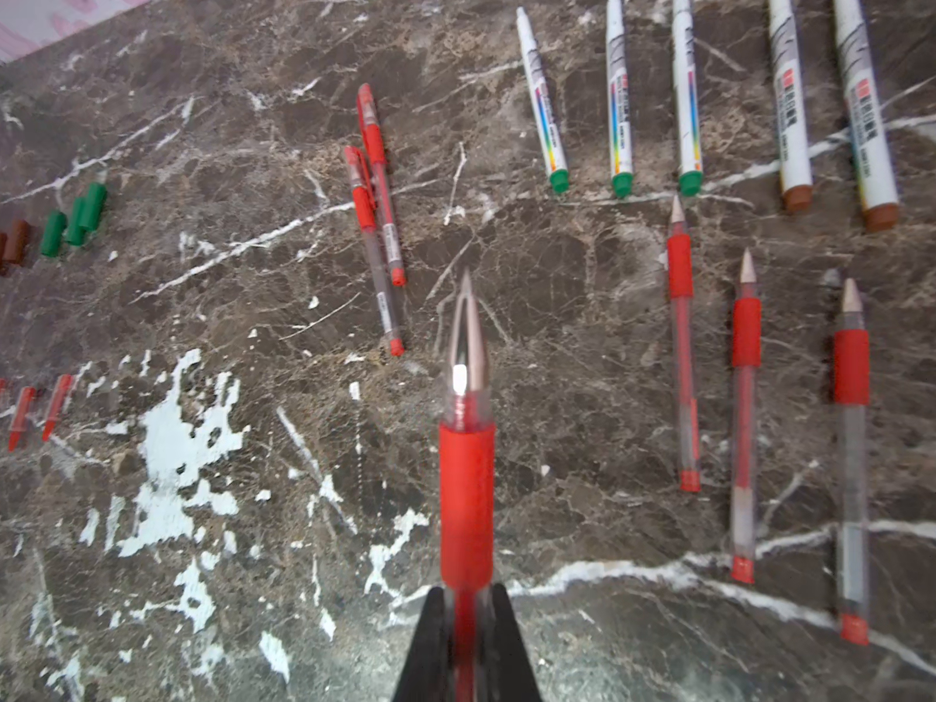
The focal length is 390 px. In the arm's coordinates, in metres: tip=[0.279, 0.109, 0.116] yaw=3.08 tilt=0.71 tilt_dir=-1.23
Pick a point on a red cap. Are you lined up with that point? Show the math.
Red cap: pixel (743, 566)
Spot straight below the gripper: (528, 498)
Offset right in the picture ≈ 0.088 m
Offset up in the picture ≈ -0.020 m
Picture right, in the arm's axes = (cos(yaw), sin(yaw)) = (cos(3.08), sin(3.08)) = (-0.998, 0.062)
Picture up, in the arm's axes = (-sin(yaw), cos(yaw)) = (-0.062, -0.998)
Move = offset right × picture right + offset up × picture up = 0.088 × (-0.998, 0.062) + (-0.020) × (-0.062, -0.998) = (-0.087, 0.025) m
Goal = tip + move = (0.279, 0.109) + (-0.087, 0.025) = (0.192, 0.134) m
Distance to move = √((-0.087)² + 0.025²) = 0.091 m
Lined up (within 0.02 m)? 0.091 ≥ 0.02, so no
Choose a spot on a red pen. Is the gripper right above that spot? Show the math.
Red pen: pixel (365, 103)
Spot straight below the gripper: (528, 498)
Offset right in the picture ≈ -0.107 m
Offset up in the picture ≈ 0.247 m
Picture right, in the arm's axes = (cos(yaw), sin(yaw)) = (cos(3.08), sin(3.08)) = (-0.998, 0.062)
Picture up, in the arm's axes = (-sin(yaw), cos(yaw)) = (-0.062, -0.998)
Move = offset right × picture right + offset up × picture up = -0.107 × (-0.998, 0.062) + 0.247 × (-0.062, -0.998) = (0.091, -0.253) m
Goal = tip + move = (0.279, 0.109) + (0.091, -0.253) = (0.370, -0.144) m
Distance to move = √(0.091² + (-0.253)²) = 0.269 m
Lined up (within 0.02 m)? 0.269 ≥ 0.02, so no
